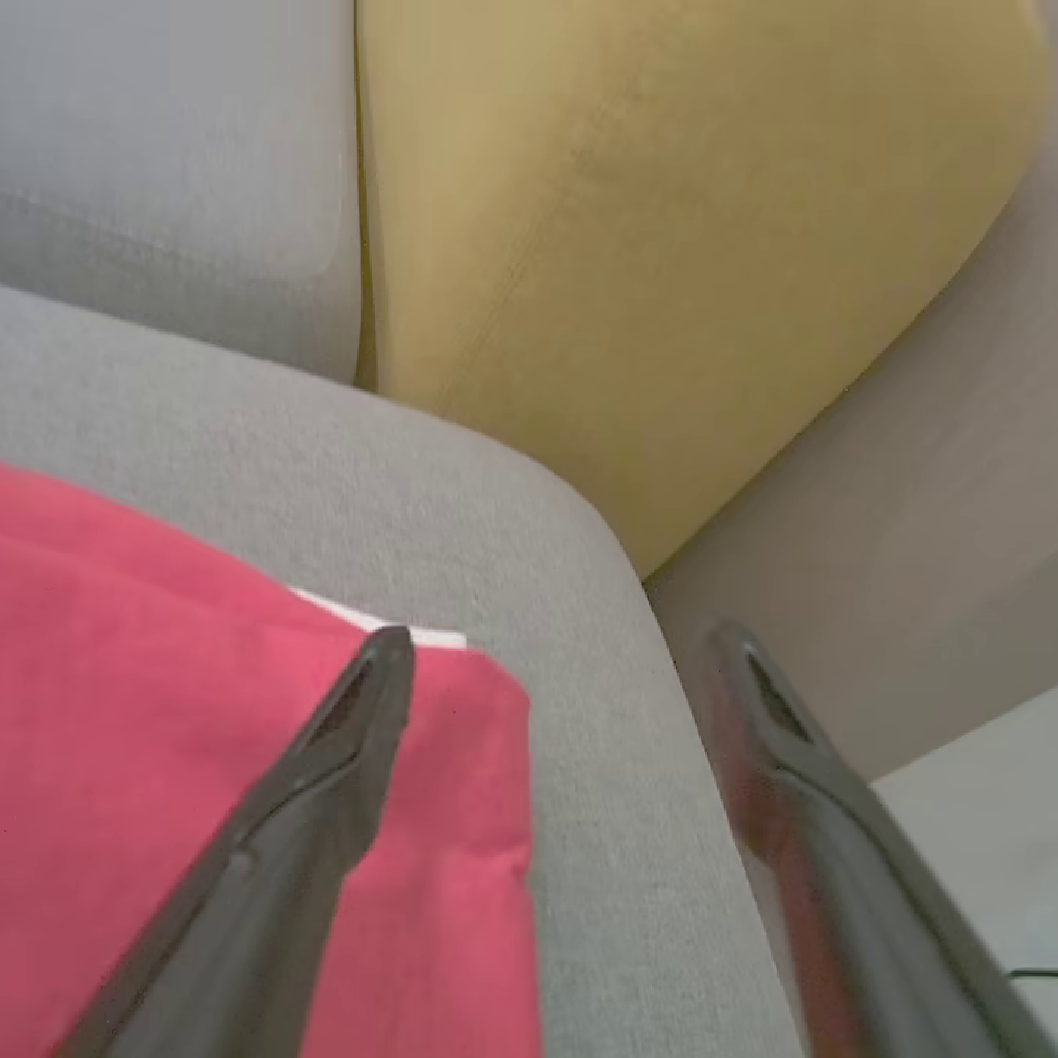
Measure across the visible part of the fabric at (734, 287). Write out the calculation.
True size ≈ 39.7 cm
Edges: (373, 287), (941, 287)
Size in pixels = 941 - 373 = 568 px
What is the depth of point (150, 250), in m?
0.40
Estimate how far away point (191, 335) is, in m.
0.42
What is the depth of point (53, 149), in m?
0.38
